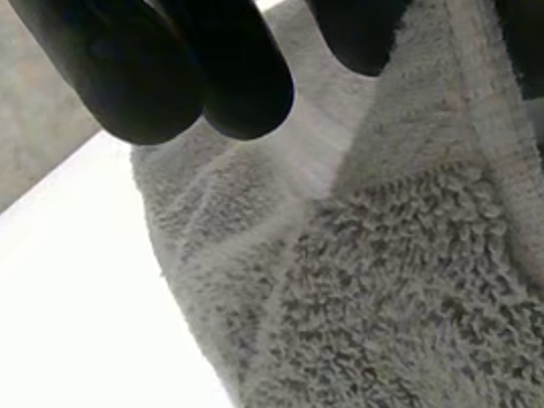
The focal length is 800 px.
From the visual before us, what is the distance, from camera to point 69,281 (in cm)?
44.3

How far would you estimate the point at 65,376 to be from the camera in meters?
0.36

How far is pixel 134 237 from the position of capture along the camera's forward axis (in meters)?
0.43

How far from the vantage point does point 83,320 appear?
397 millimetres

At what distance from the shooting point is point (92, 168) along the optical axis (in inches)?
22.57

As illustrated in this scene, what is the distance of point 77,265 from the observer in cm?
45.5
